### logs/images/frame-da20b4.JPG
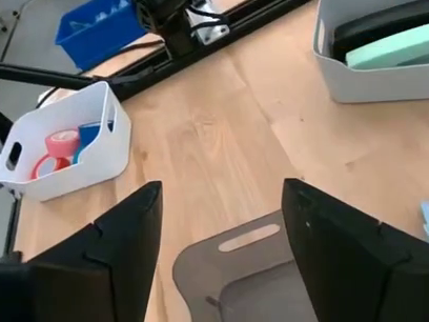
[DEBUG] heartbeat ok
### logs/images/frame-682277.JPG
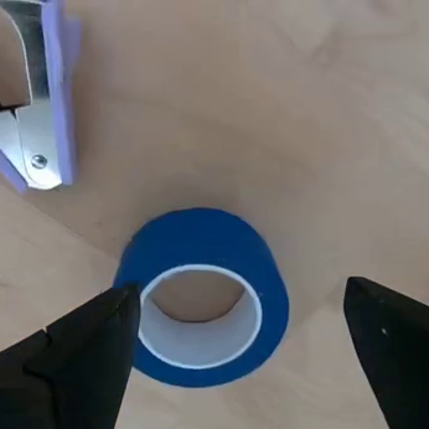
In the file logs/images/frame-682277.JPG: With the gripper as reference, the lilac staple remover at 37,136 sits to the left.
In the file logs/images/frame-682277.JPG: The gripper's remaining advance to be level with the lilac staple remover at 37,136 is 24 millimetres.
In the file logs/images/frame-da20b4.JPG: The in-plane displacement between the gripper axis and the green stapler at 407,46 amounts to 224 millimetres right and 17 millimetres up.
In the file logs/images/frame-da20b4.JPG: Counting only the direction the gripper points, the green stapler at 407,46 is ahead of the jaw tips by 277 millimetres.
